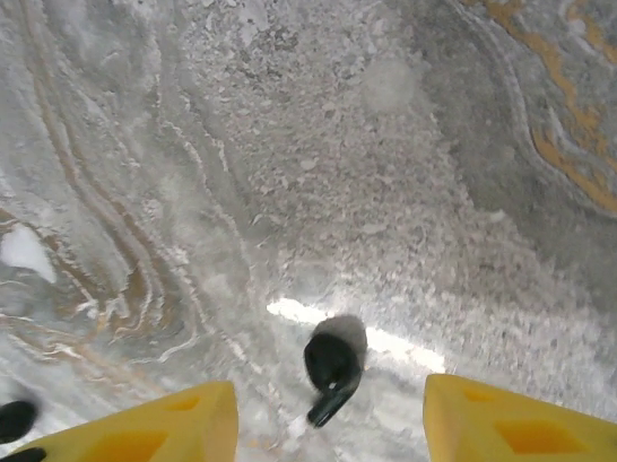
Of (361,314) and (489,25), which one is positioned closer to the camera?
(489,25)

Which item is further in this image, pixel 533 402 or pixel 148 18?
pixel 148 18

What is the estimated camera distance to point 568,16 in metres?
0.086

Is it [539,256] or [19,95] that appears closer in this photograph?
[539,256]

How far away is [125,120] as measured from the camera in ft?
0.397

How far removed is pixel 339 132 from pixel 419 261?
0.038 m

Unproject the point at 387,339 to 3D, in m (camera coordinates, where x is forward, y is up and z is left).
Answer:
(0.121, -0.030, -0.022)

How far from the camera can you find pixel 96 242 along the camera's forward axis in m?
0.138

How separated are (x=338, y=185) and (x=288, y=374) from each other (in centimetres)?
6.1

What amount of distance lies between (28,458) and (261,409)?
0.280 feet

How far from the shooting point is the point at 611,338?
0.104 metres

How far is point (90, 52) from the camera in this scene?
0.118 m

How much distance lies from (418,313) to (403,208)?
0.096 ft

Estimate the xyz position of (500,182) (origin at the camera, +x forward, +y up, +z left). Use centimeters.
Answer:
(9.9, 1.1, -4.4)

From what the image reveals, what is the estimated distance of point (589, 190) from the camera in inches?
3.73

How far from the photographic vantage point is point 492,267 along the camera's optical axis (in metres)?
0.106

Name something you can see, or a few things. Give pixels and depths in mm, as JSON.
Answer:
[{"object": "marble table", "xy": [414, 128], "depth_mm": 101}]

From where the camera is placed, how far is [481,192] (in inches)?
3.99
